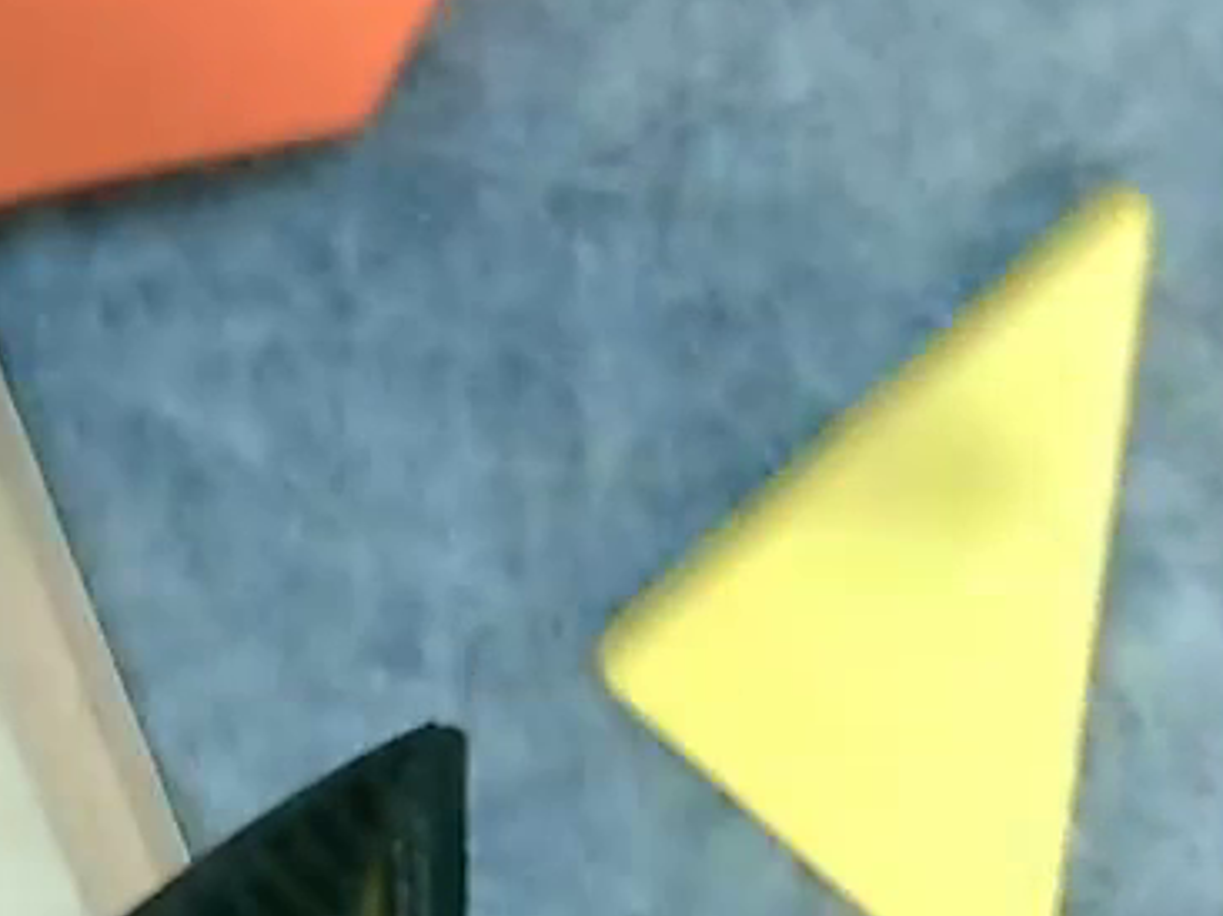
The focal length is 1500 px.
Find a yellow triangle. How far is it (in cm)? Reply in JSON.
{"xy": [927, 590], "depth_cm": 14.8}
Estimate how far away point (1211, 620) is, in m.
0.16
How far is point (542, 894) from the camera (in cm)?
17.2
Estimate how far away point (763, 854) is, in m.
0.17
